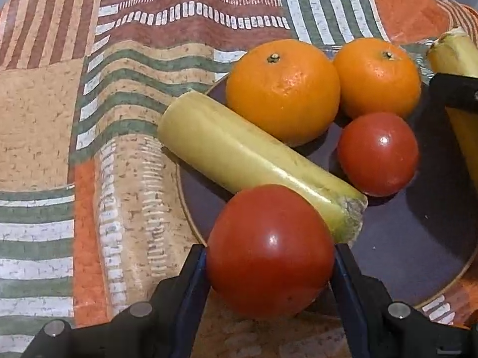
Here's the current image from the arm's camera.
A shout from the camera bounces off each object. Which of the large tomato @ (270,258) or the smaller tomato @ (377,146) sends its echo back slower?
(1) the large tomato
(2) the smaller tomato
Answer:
(2)
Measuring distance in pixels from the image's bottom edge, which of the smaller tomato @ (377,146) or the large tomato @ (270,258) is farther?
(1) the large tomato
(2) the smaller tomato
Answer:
(2)
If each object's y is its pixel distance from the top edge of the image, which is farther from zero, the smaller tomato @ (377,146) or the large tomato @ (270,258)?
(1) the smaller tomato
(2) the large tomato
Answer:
(2)
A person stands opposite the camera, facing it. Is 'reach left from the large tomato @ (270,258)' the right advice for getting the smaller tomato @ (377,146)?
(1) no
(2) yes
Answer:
(2)
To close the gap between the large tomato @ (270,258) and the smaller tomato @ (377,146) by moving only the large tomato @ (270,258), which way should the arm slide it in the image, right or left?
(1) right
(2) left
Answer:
(1)
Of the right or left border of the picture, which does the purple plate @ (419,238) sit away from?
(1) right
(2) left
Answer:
(2)
